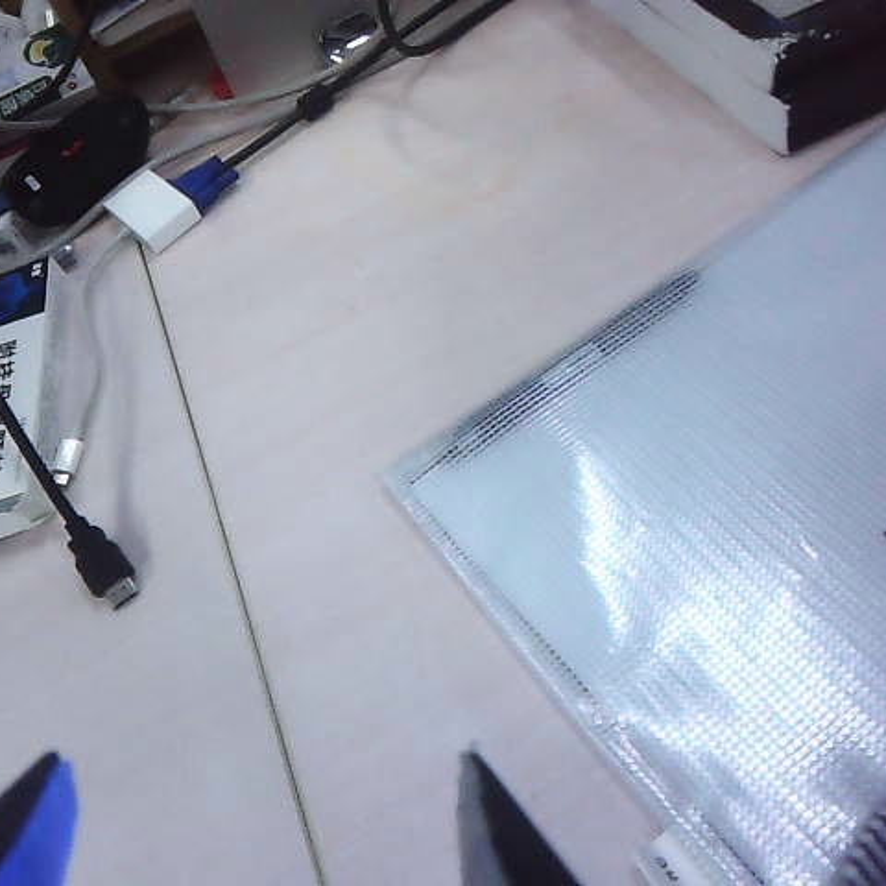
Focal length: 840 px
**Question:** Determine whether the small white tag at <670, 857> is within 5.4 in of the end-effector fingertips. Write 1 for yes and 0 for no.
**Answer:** 0

